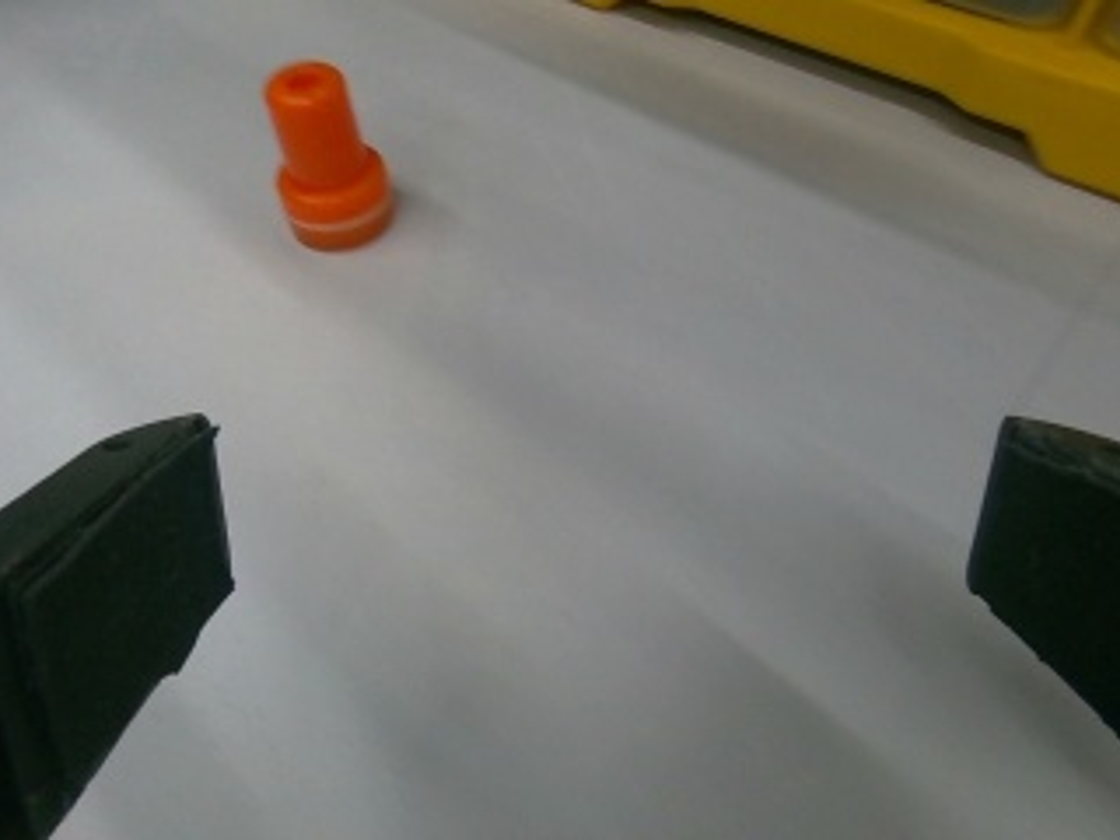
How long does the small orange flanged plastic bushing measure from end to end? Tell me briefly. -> The longest side of the small orange flanged plastic bushing is approximately 1.6 inches.
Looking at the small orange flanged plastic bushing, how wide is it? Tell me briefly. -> To grasp the small orange flanged plastic bushing, the gripper must open about 0.7 inches.
